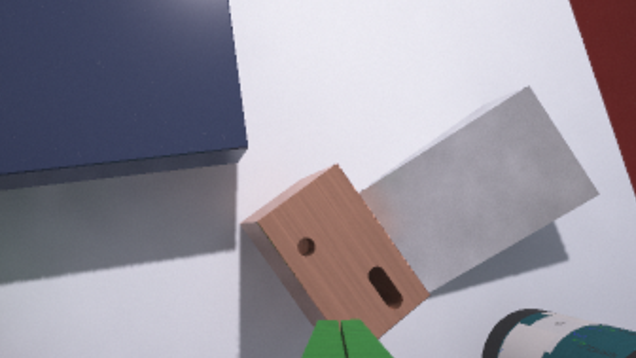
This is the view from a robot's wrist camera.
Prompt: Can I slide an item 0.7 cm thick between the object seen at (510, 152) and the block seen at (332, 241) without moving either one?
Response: yes

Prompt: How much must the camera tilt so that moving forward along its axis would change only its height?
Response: 15 degrees

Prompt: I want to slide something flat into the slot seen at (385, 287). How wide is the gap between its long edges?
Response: 0.8 cm

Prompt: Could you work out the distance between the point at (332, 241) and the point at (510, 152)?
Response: 13.5 cm

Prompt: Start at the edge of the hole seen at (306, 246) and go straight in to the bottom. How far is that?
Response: 1.2 cm

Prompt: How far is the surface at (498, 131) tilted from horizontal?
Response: 21 degrees

